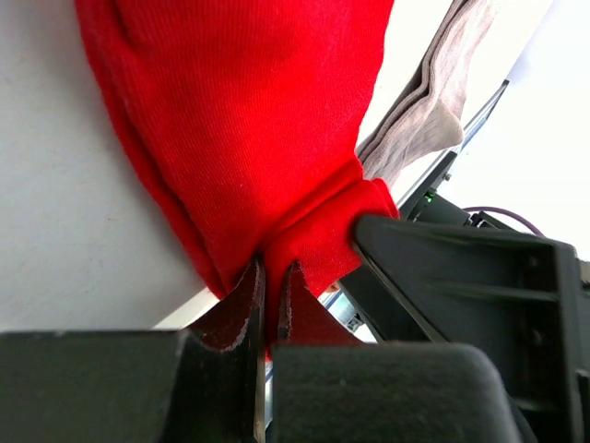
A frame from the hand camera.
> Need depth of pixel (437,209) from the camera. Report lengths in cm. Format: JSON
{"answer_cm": 43.7}
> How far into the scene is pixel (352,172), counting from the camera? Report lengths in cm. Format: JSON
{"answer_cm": 15.1}
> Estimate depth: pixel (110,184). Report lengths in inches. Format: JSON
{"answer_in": 2.9}
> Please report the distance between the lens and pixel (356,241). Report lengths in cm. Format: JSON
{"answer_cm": 14.6}
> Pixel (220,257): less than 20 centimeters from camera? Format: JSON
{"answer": true}
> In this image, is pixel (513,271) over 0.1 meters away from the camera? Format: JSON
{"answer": true}
